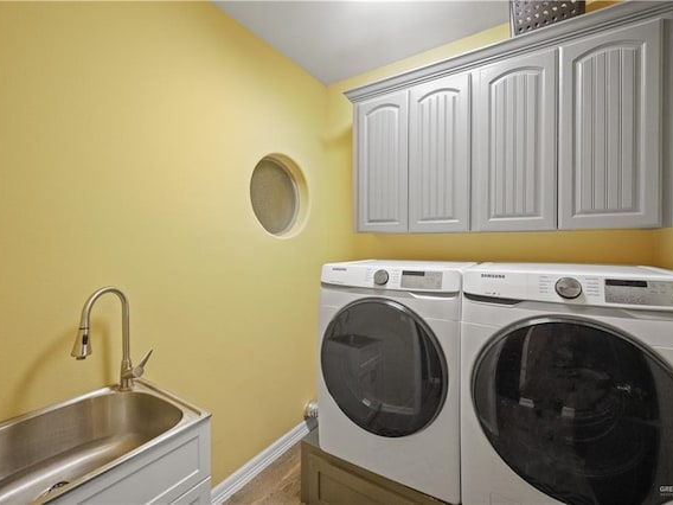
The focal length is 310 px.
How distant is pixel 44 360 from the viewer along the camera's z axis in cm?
109

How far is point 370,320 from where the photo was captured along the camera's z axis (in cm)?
138

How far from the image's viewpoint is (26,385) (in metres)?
1.05

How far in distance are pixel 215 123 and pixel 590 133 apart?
1.75 m

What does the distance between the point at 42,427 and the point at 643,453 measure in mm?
1914

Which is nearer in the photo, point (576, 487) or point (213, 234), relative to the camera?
point (576, 487)

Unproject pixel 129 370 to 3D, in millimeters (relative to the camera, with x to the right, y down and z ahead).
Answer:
(-794, 456, 1215)

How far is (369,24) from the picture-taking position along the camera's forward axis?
175cm

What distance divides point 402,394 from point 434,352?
0.78 feet

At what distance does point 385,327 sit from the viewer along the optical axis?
134 cm

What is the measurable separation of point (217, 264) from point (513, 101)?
5.49 ft

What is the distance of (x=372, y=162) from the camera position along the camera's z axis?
1.84 meters

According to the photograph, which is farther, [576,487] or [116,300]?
[116,300]

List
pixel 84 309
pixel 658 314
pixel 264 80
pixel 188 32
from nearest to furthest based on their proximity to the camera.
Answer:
pixel 658 314, pixel 84 309, pixel 188 32, pixel 264 80

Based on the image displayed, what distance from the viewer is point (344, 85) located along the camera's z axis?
2.35 m

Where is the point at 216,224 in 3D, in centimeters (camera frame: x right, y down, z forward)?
(-63, -15, 163)

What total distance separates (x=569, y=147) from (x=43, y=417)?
2.24 metres

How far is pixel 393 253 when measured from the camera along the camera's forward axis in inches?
84.3

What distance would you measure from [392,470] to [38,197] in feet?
5.52

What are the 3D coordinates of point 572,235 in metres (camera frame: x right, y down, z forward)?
(1.25, -0.09, 1.56)

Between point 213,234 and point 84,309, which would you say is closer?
point 84,309

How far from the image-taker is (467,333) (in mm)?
1144

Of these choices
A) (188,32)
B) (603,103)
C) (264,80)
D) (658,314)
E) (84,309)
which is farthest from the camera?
(264,80)
